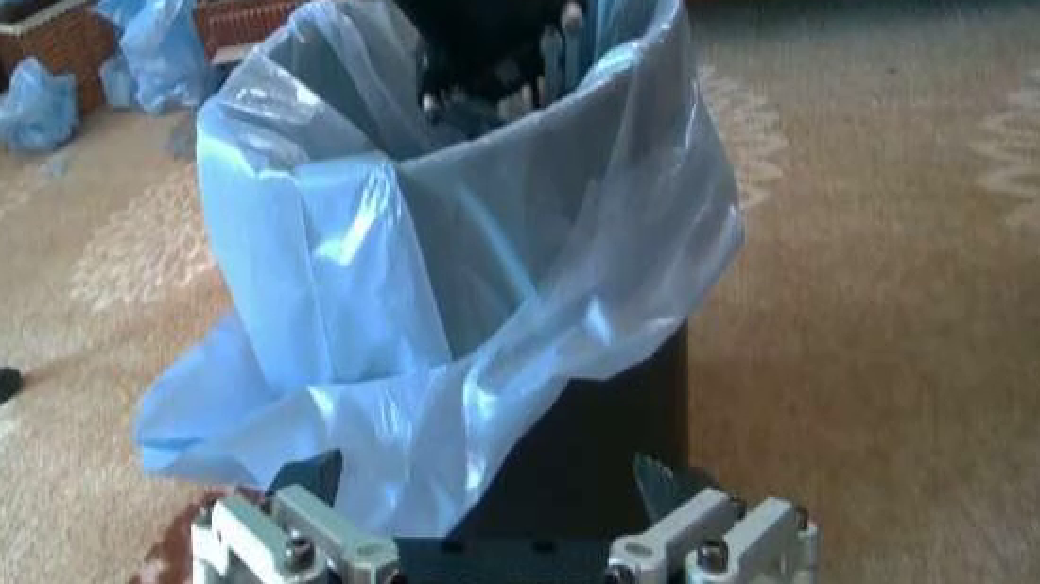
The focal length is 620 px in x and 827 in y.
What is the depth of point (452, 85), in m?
0.32
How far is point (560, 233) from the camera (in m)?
0.21
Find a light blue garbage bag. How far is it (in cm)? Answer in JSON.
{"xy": [428, 278], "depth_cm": 20.7}
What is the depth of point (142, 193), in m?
0.99
